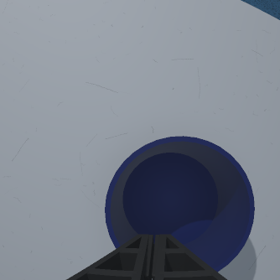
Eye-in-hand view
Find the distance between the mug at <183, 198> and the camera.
About 8.3 inches.
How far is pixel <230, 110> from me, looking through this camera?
About 8.8 inches.
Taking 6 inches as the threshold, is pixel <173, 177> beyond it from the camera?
Yep.
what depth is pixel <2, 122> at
About 9.0 inches.
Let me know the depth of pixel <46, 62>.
About 9.2 inches.
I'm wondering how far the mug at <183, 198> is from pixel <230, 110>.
About 3.5 inches.
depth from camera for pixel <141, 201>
About 8.3 inches.
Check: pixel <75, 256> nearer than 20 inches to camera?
Yep.
